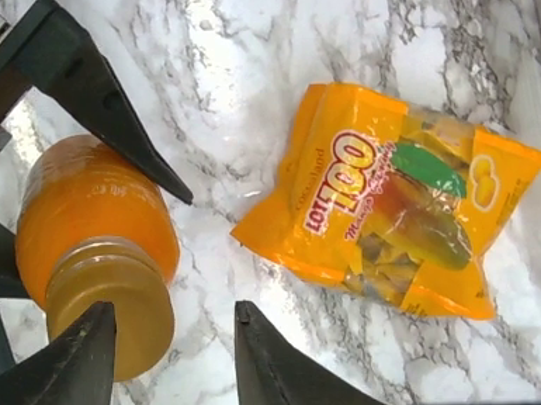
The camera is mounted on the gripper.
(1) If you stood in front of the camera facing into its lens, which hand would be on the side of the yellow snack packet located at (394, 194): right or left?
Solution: Left.
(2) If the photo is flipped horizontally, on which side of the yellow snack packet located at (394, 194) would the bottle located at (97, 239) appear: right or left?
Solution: Right.
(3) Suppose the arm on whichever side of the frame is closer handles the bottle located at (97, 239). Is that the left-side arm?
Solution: Yes.
